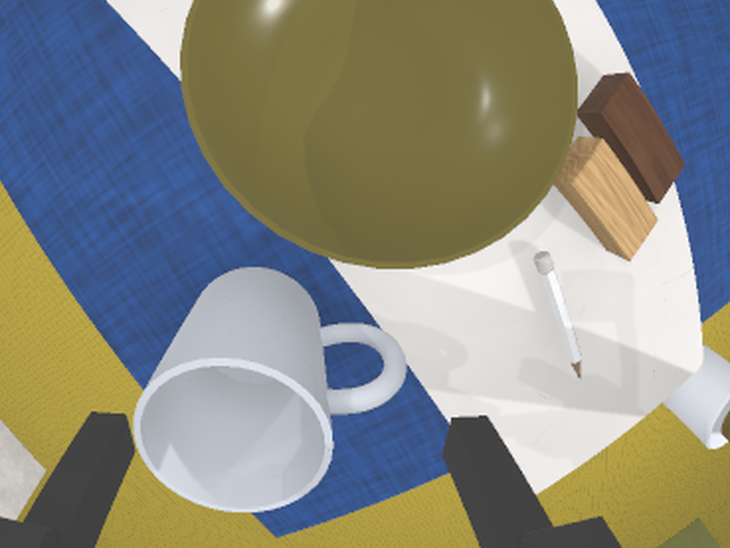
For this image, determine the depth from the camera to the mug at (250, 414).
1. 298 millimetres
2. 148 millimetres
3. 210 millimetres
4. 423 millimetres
3.
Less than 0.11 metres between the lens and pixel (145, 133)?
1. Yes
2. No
2.
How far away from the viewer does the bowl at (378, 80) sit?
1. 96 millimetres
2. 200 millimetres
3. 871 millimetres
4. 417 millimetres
2.
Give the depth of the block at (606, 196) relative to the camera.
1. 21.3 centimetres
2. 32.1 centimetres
1.
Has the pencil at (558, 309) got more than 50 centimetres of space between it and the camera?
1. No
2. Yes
1.
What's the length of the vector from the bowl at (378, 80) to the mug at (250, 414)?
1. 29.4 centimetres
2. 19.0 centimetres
2.
